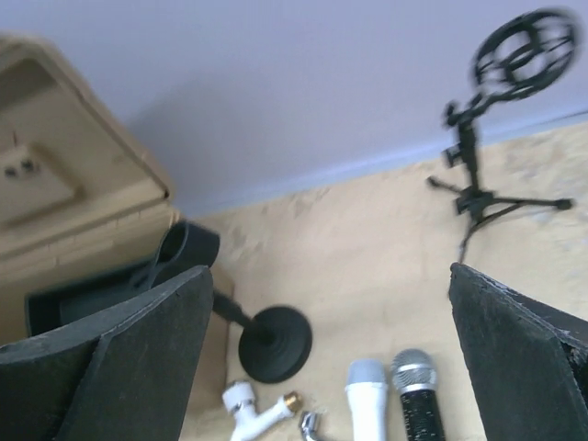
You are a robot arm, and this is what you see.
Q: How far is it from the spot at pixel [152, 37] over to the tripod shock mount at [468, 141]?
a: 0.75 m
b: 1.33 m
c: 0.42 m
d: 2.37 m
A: c
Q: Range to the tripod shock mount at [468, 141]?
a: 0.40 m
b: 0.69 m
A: a
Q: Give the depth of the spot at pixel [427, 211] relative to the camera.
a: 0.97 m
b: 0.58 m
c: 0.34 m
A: b
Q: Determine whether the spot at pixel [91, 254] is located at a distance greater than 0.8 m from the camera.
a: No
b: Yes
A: a
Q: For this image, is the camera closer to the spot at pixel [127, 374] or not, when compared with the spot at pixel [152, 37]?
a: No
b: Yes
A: b
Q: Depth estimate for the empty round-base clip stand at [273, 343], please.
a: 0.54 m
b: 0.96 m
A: a
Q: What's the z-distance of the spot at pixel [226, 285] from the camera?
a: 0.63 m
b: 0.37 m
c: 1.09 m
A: a
